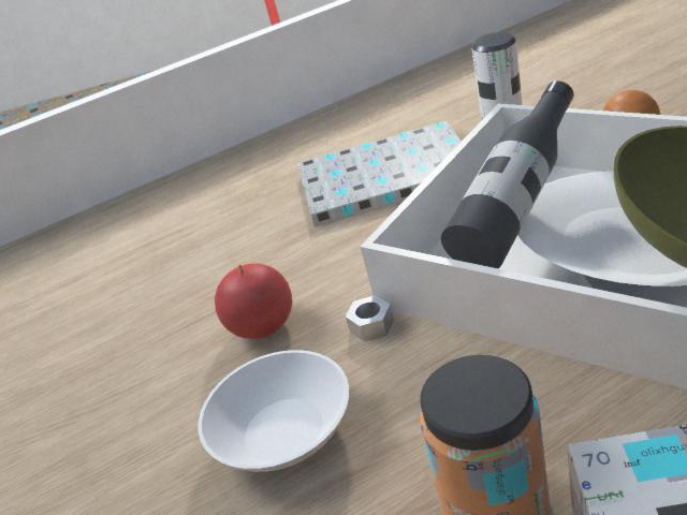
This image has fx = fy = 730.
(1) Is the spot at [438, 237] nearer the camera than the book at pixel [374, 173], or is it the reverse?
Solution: The spot at [438, 237] is nearer the lens.
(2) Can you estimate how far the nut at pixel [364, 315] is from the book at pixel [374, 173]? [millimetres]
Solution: The distance is about 260 mm.
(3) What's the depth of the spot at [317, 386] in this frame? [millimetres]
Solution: I'd say 639 mm.
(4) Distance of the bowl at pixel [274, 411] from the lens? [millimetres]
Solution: Approximately 639 mm.
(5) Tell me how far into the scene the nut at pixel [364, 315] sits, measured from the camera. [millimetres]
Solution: The depth is 712 mm.
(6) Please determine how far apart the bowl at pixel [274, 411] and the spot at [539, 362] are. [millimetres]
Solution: Just about 232 mm.
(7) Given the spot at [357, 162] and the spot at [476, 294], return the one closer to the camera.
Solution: Going with the spot at [476, 294].
